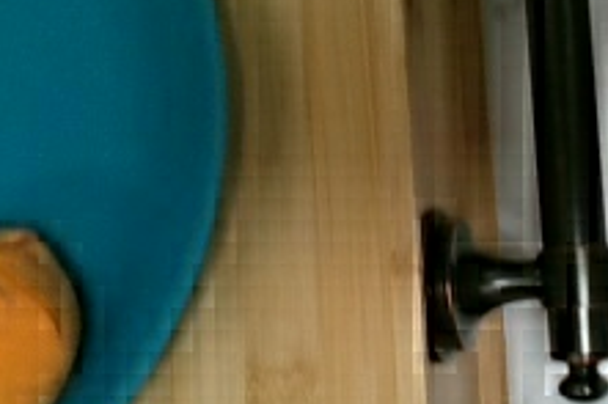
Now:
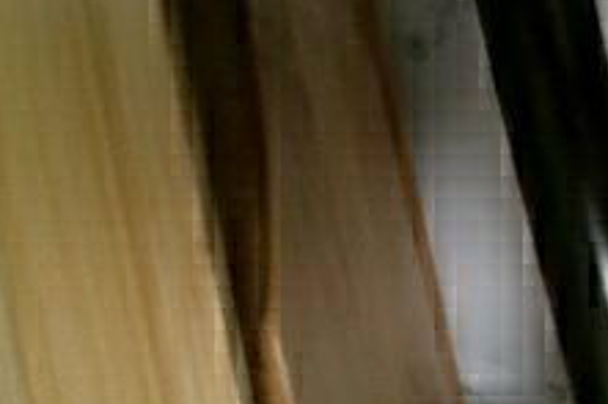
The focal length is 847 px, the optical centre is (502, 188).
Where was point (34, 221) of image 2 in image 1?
[325, 36]
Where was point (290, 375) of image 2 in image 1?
[429, 129]
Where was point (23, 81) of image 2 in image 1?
out of view
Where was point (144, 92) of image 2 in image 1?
out of view
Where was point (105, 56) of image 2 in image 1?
out of view
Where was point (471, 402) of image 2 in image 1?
[502, 240]
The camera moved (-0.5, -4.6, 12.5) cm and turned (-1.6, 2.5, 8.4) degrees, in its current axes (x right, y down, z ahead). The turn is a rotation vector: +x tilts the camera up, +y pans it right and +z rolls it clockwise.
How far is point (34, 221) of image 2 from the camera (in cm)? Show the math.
Same point in image 1: (325, 36)
Lens distortion: small
With the camera's turn undone = (325, 36) rotated by (1.6, -2.5, -8.4) degrees = (263, 40)
Parallax in x = 263 − 34 = 229 px
Pixels from centre = 263 − 502 = -239 px
Depth = (focal length × move right − pixels from centre × move ahead) ÷ parallax = (847 × (-0.5) − (-239) × 12.5) ÷ 229 = (-423.5 − (-2987.5)) ÷ 229 = 2564 ÷ 229 = 11.2 cm
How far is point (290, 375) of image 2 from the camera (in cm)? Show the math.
Same point in image 1: (429, 129)
Lens distortion: small
With the camera's turn undone = (429, 129) rotated by (1.6, -2.5, -8.4) degrees = (382, 119)
Parallax in y = 119 − 375 = -256 px
Pixels from centre = 119 − 188 = -69 px
Depth = (focal length × move down − pixels from centre × move ahead) ÷ parallax = (847 × (-4.6) − (-69) × 12.5) ÷ (-256) = (-3896.2 − (-862.5)) ÷ (-256) = -3033.7 ÷ (-256) = 11.9 cm
